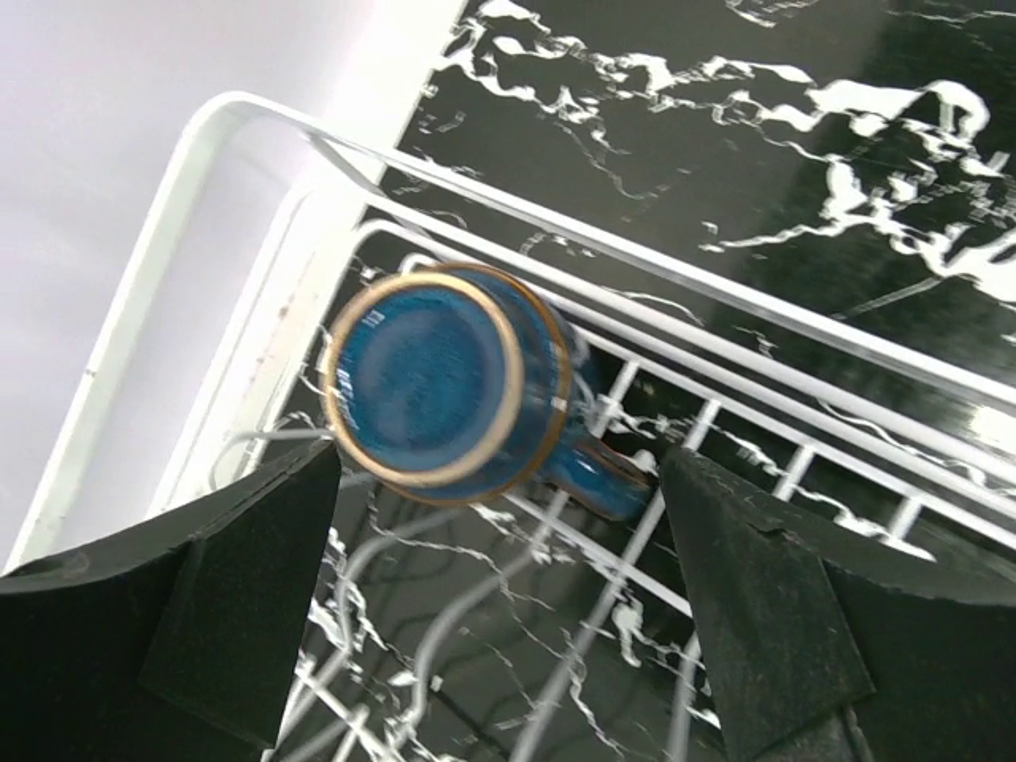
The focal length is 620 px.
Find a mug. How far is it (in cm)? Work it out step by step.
Position in the image: (461, 381)
Edges: (481, 501), (499, 270)
Apparent size = sqrt((499 - 481)^2 + (501 - 270)^2) = 232 px
True size ≈ 5.5 cm
Depth = focal length * true size / apparent size = 620 * 5.5 / 232 = 14.7 cm
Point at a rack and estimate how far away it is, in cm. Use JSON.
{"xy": [738, 381], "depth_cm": 21.1}
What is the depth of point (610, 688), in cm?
21.9
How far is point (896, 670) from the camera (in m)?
0.064
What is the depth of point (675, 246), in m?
0.228
